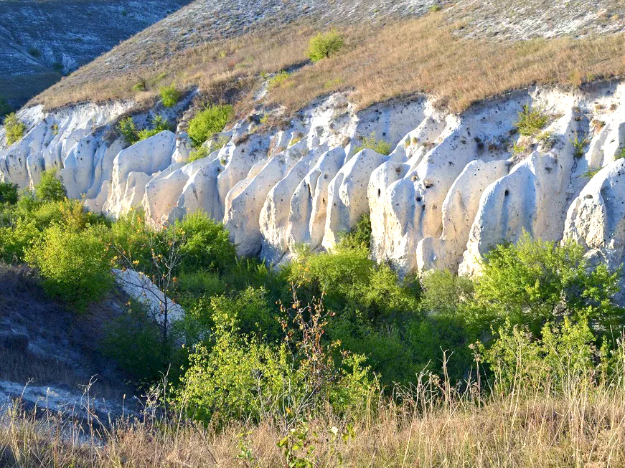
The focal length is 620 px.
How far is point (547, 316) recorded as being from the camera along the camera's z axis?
12.6 meters

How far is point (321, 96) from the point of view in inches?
916

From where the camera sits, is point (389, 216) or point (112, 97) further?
point (112, 97)

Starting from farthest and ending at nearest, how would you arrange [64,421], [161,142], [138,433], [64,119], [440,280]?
[64,119] → [161,142] → [440,280] → [64,421] → [138,433]

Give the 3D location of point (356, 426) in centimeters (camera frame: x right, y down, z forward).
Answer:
(41, 175, 568)

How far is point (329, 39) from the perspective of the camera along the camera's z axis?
28607 mm

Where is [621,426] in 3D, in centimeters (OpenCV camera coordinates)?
(236, 148, 465)

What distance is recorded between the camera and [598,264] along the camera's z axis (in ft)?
44.2

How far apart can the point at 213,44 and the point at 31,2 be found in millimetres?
46311

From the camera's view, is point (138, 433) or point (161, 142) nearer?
point (138, 433)

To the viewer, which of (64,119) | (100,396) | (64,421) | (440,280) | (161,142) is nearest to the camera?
(64,421)

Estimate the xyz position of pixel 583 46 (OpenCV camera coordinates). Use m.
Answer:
(8.42, -5.83, 18.67)

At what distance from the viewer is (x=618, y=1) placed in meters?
21.0

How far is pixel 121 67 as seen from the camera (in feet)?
116

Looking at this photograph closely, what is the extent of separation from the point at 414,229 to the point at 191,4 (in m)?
35.9

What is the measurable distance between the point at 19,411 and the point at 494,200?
11259mm

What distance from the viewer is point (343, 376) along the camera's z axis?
9545 mm

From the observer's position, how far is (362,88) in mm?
22306

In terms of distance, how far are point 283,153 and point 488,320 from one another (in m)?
10.9

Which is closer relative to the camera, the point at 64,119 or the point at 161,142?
the point at 161,142

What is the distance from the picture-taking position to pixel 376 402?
27.0 feet

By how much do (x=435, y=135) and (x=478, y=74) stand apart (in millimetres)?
2804

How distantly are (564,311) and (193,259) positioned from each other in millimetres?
11387
